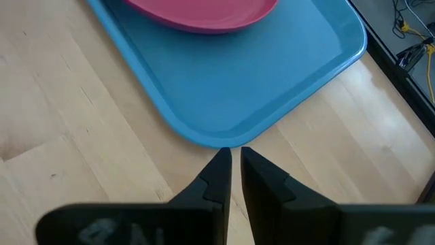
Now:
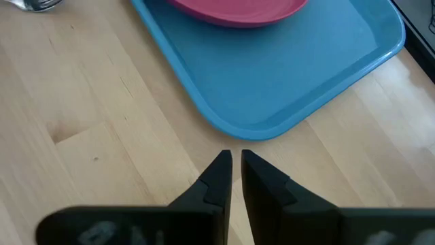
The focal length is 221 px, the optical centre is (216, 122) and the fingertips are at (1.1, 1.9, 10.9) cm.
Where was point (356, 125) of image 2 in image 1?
[323, 128]
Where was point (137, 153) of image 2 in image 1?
[101, 167]
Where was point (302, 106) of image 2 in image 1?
[271, 111]
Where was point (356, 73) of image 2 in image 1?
[324, 76]
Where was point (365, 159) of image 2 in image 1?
[332, 161]
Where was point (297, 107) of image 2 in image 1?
[266, 112]
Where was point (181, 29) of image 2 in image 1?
[146, 33]
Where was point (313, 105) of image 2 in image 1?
[283, 110]
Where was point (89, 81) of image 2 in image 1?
[44, 92]
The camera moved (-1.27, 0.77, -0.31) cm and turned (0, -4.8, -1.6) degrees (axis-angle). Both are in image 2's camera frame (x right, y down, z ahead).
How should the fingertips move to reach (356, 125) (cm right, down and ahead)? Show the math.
Match in image 1: (323, 128)
Lens distortion: small
Corrected for the turn = (323, 128) rotated by (0, 4.8, 1.6) degrees = (347, 132)
Parallax in x = 347 - 356 = -9 px, too small to triangulate
Depth by eye ≈ 26.7 cm
Right of the camera ≈ 17.2 cm
Down from the camera ≈ 0.4 cm
From the fingertips = (right, down, depth) - fingertips = (17.2, 0.4, 26.7) - (1.1, 1.9, 10.9) = (16.1, -1.5, 15.8) cm
Between the fingers? no
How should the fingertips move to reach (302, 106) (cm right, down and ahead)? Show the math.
Match in image 1: (271, 111)
Lens distortion: small
Corrected for the turn = (271, 111) rotated by (0, 4.8, 1.6) degrees = (291, 113)
Parallax in x = 291 - 302 = -11 px
Pixels from centre = 291 - 216 = 75 px
Depth = (focal length × move right - pixels from centre × move ahead) / parallax = (221 × (-1.27) - 75 × (-0.31)) / (-11) = (-280.67 - (-23.25)) / (-11) = -257.42 / (-11) = 23.4 cm
Right of the camera = (x - centre x) × depth / focal length = (302 - 216) × 23.4 / 221 = 9.1 cm
Down from the camera = (y - centre y) × depth / focal length = (106 - 122) × 23.4 / 221 = -1.7 cm
From the fingertips = (right, down, depth) - fingertips = (9.1, -1.7, 23.4) - (1.1, 1.9, 10.9) = (8.0, -3.6, 12.5) cm
Between the fingers? no
